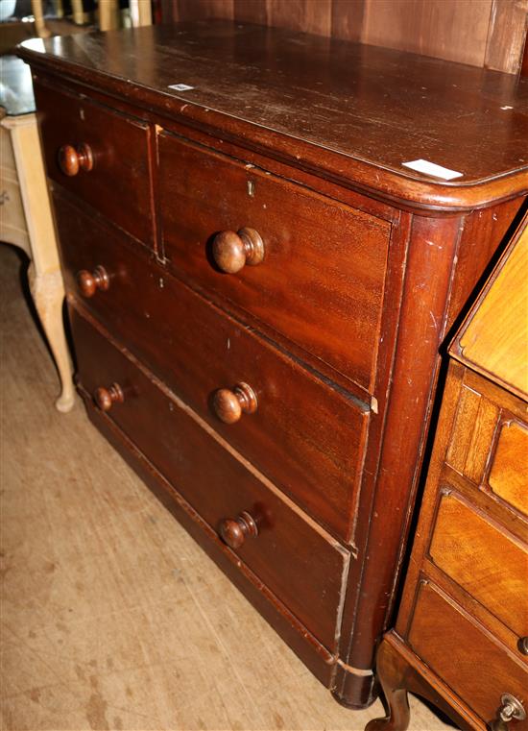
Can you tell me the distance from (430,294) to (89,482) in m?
1.21

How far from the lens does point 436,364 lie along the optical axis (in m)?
0.79

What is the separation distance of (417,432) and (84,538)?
3.22 feet

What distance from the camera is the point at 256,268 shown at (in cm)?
93

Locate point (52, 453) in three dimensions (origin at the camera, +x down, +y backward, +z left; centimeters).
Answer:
(23, -181, 55)

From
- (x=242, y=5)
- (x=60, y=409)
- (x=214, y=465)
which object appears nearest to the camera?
(x=214, y=465)

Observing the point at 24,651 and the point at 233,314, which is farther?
the point at 24,651

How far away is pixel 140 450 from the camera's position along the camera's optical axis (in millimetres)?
1580

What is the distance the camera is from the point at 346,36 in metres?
1.32

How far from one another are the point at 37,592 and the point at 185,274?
0.78 meters

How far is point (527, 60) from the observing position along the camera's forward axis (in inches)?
41.0

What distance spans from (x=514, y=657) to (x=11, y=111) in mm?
1434

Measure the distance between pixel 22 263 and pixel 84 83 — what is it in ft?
5.97

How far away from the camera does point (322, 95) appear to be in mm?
940

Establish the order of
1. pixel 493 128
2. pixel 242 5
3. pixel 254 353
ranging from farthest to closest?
pixel 242 5 → pixel 254 353 → pixel 493 128

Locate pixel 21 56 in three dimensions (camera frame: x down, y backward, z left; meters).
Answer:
(-0.57, -1.29, 0.45)

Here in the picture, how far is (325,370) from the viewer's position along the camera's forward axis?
2.91ft

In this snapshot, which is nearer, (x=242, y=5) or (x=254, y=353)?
(x=254, y=353)

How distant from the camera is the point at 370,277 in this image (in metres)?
0.76

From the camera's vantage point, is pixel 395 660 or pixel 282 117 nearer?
pixel 282 117

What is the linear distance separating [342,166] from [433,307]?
177 millimetres

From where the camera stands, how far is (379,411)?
2.74ft

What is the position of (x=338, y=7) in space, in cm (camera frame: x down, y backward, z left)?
(-67, -130, -14)
